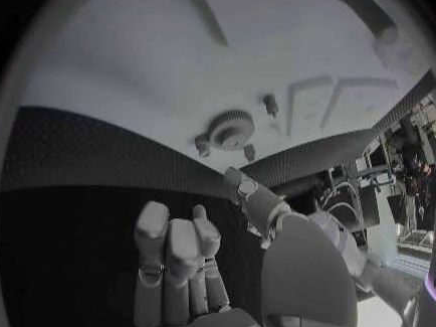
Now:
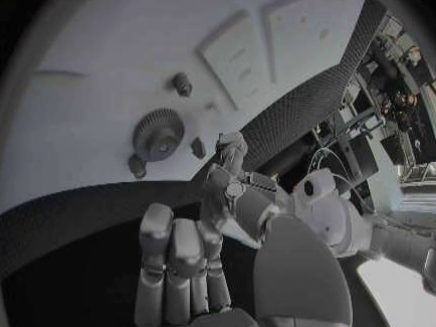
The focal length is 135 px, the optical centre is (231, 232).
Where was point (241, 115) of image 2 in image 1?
[288, 141]
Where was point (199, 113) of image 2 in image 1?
[265, 127]
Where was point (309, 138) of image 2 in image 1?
[324, 175]
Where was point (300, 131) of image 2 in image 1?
[319, 167]
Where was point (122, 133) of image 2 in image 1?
[208, 111]
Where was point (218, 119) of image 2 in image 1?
[272, 137]
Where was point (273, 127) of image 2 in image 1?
[302, 157]
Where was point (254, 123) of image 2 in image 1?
[291, 150]
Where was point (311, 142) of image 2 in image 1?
[324, 178]
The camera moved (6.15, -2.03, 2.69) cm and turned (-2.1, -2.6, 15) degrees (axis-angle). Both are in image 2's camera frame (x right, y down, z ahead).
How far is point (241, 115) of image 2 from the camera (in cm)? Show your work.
In image 1: (288, 141)
Lens distortion: too large to triangulate
Estimated depth: about 19.0 cm
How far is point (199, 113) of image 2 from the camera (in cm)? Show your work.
In image 1: (265, 127)
Lens distortion: too large to triangulate
Estimated depth: about 14.0 cm
